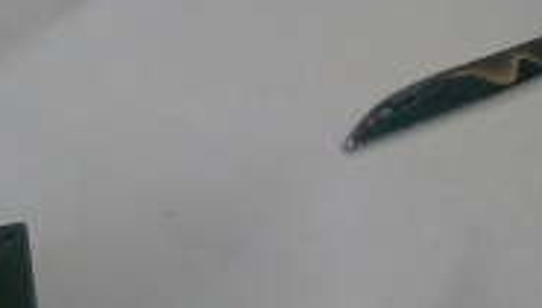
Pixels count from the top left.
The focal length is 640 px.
How much distance separates the camera from the spot at (452, 110) in centimeters?
Answer: 19.4 centimetres
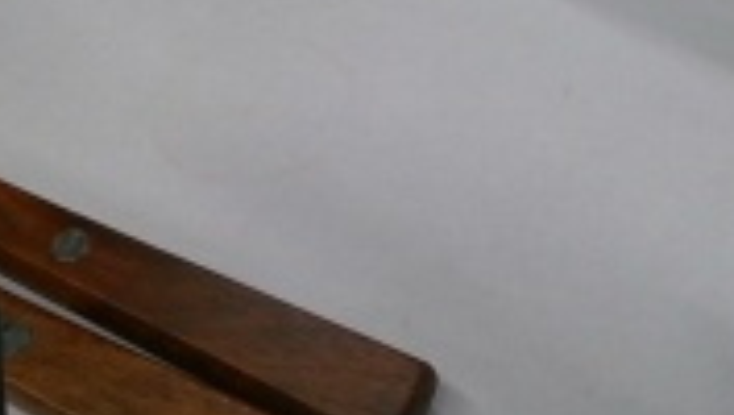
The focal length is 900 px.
How much distance separates the camera from the spot at (566, 358) in centimeters?
Answer: 13.3 centimetres
